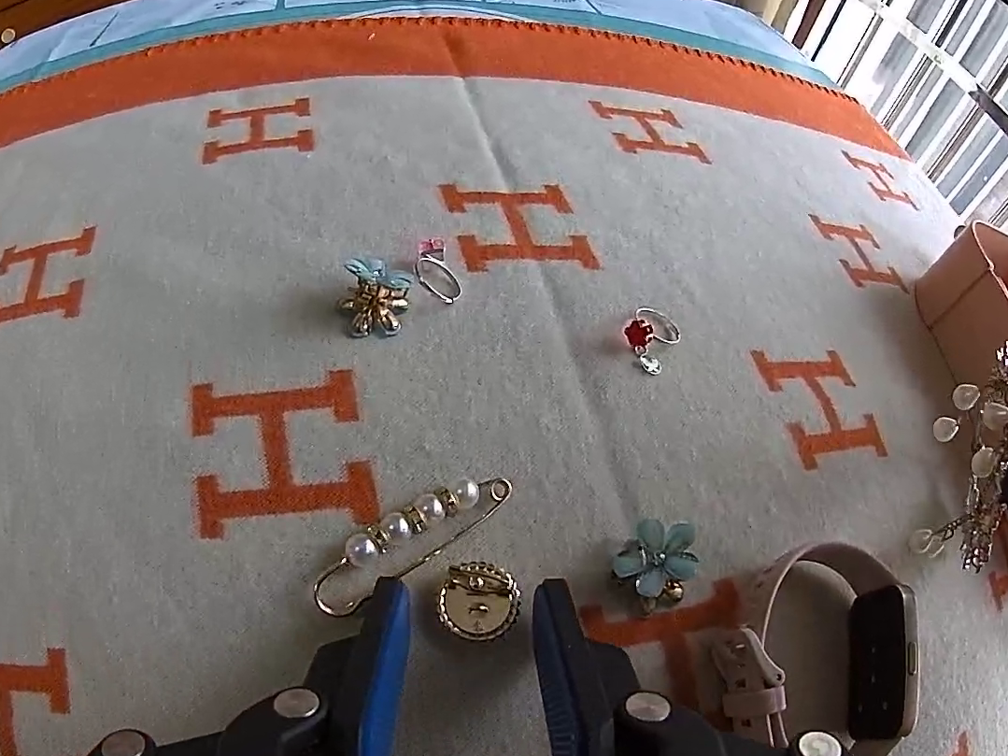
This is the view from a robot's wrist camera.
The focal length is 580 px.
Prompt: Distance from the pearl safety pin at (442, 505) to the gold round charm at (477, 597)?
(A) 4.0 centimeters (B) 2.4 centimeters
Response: (B)

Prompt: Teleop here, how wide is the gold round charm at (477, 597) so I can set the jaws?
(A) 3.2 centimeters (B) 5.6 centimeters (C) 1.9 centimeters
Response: (C)

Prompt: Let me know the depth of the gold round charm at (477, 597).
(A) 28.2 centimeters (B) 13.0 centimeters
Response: (B)

